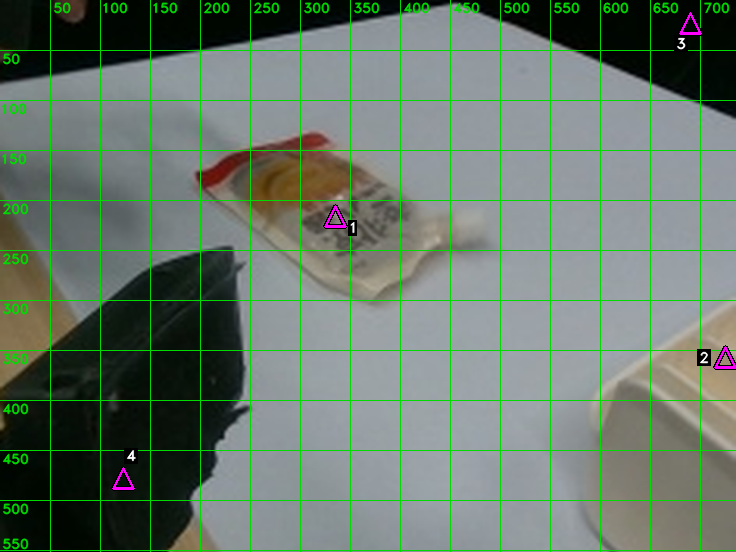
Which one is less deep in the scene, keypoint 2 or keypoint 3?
Keypoint 2
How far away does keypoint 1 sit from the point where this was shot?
About 0.380 m
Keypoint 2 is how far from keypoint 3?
About 1.534 m
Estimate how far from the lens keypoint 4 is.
About 0.070 m
